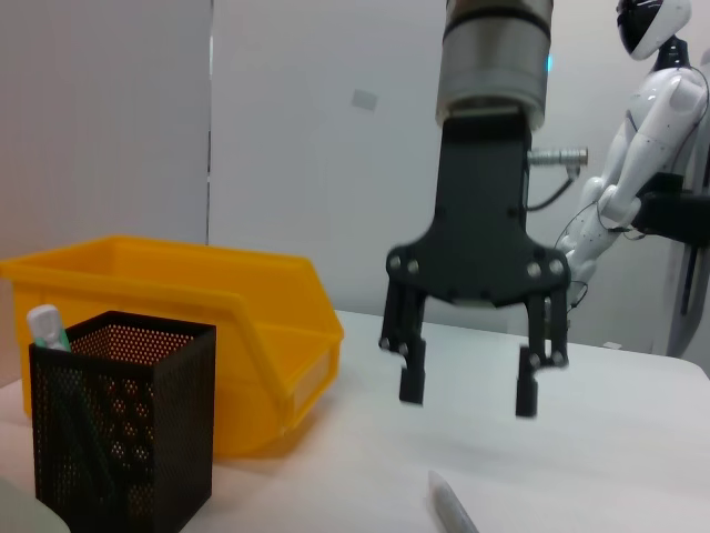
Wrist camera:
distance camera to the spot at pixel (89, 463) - 35.4 centimetres
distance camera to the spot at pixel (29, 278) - 46.7 centimetres
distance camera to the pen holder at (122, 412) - 34.3 centimetres
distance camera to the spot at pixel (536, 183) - 251.6 centimetres
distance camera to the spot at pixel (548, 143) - 251.6 centimetres
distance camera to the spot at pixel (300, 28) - 83.1 centimetres
